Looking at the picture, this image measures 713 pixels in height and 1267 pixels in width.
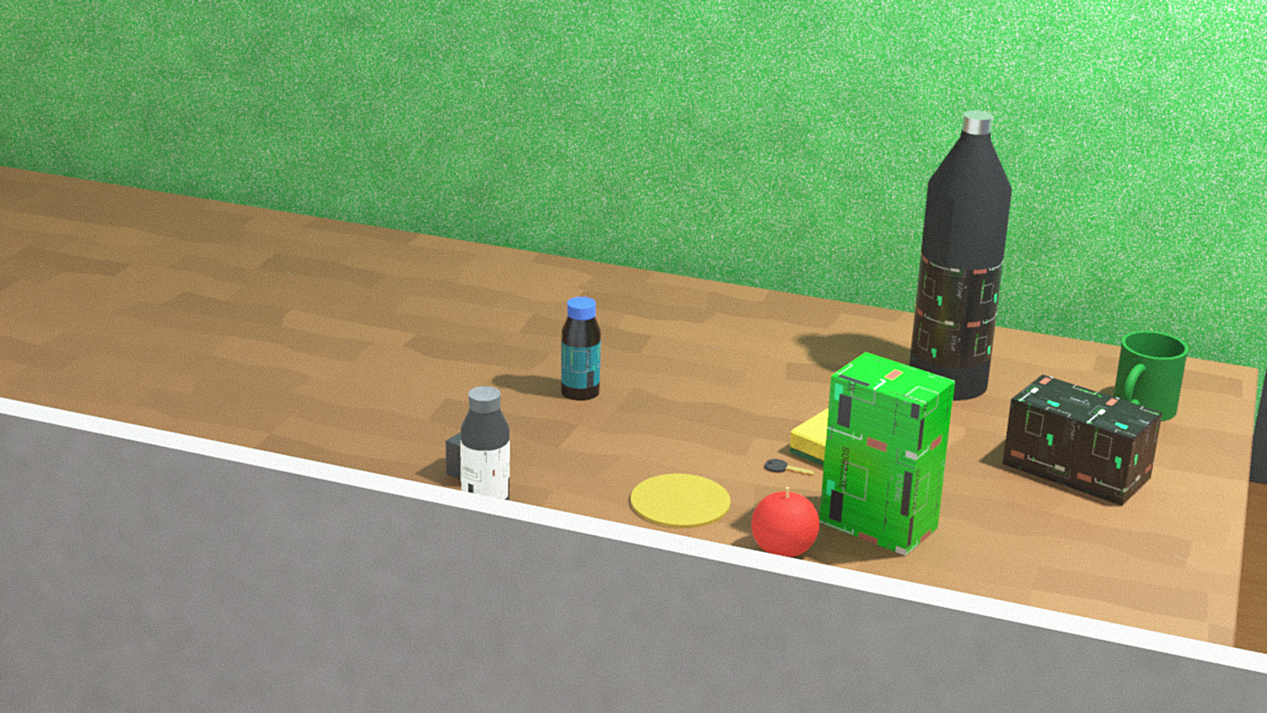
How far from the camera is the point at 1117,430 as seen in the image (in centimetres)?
179.1

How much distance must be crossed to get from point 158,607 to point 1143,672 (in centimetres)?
73.9

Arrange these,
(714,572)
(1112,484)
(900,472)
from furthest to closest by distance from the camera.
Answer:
(1112,484) > (900,472) > (714,572)

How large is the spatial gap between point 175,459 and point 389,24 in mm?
1090

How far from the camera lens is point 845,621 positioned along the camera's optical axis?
1223 mm

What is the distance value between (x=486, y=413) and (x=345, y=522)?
404 millimetres

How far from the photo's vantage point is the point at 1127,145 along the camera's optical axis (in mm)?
2085

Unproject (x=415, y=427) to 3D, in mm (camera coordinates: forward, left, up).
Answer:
(1919, 227, -74)

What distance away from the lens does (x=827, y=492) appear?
5.737 feet

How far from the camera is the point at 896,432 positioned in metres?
1.676

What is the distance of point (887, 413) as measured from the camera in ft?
5.493

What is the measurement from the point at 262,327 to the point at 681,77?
0.582 metres

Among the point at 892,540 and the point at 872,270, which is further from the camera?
the point at 872,270

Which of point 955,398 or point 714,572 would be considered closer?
point 714,572

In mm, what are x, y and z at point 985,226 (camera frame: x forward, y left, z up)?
(1916, -366, 135)

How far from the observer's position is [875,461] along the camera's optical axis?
170.1cm

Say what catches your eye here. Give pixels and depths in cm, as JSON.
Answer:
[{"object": "bottle", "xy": [485, 446], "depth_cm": 172.8}, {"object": "mug", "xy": [1151, 371], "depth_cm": 194.6}]

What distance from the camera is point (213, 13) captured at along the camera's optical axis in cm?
240.7
